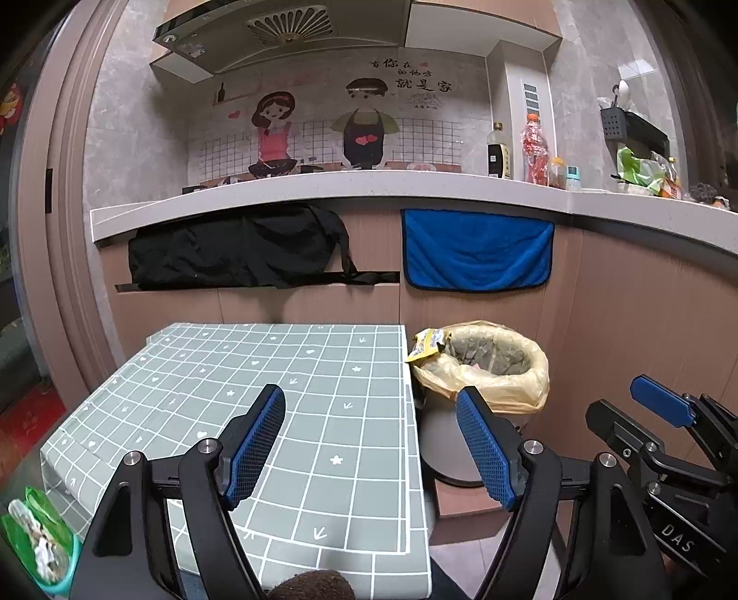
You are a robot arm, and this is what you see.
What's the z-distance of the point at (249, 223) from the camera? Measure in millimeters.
563 millimeters
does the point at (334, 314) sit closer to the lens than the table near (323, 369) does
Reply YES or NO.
NO
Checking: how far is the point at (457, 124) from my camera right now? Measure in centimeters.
94.8 centimeters
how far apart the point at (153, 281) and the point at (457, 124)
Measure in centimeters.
122.9 centimeters
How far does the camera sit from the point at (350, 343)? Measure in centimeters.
56.1 centimeters
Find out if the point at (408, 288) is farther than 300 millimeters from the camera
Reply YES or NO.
YES
